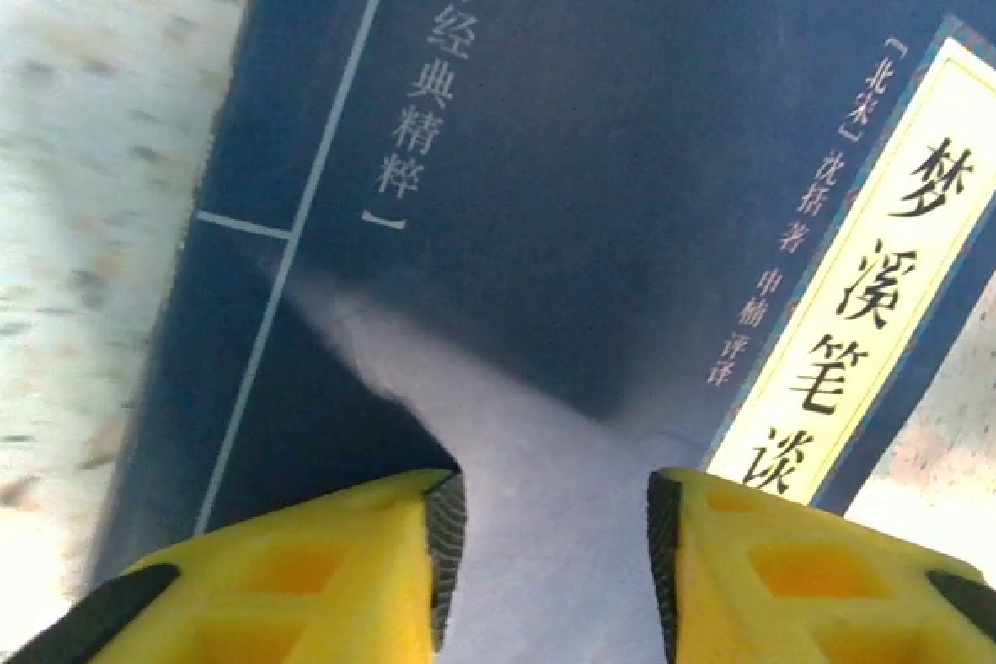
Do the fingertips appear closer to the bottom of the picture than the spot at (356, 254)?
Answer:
Yes.
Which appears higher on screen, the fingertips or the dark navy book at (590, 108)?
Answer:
The dark navy book at (590, 108).
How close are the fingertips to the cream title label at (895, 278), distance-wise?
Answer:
Approximately 3.1 in.
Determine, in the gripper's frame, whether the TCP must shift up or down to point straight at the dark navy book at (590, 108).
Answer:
Up.
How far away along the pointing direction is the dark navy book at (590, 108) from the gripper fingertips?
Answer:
Approximately 0.6 in.
